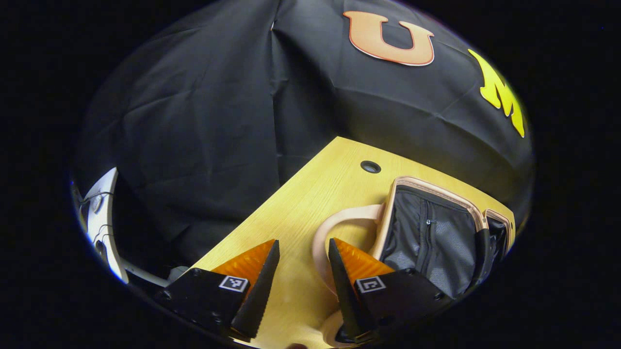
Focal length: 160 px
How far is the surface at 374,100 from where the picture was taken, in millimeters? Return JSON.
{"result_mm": 342}
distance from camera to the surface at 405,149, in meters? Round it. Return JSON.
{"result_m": 0.39}
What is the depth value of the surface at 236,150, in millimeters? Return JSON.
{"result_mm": 402}
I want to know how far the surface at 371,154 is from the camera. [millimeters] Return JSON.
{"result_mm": 390}
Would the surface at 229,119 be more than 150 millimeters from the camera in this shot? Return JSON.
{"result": true}
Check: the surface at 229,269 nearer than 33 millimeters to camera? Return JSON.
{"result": false}
